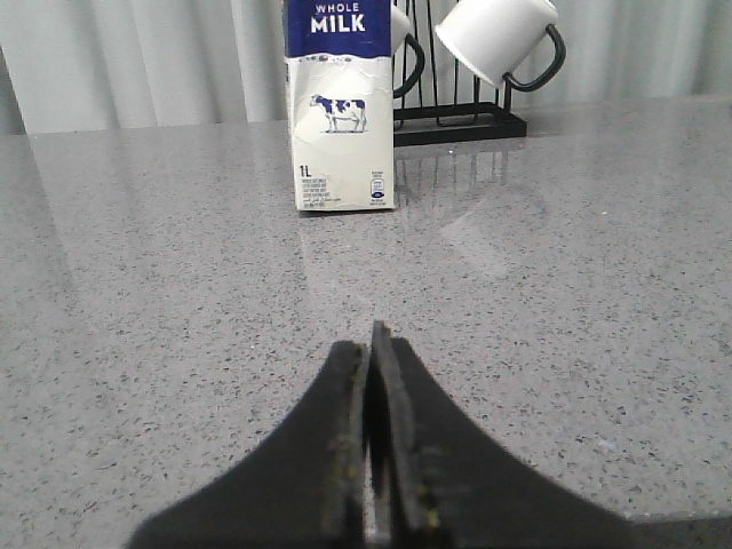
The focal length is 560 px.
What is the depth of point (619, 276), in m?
0.315
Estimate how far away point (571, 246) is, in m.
0.354
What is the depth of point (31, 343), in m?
0.289
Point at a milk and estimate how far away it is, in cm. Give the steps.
Location: (336, 40)
Edge pixels: (287, 105), (392, 103)
Size in pixels = √((392 - 287)² + (105 - 103)²) = 105 px
Physical size ≈ 7.2 cm
Depth = focal length × physical size / size in pixels = 560 × 7.2 / 105 = 38.4 cm
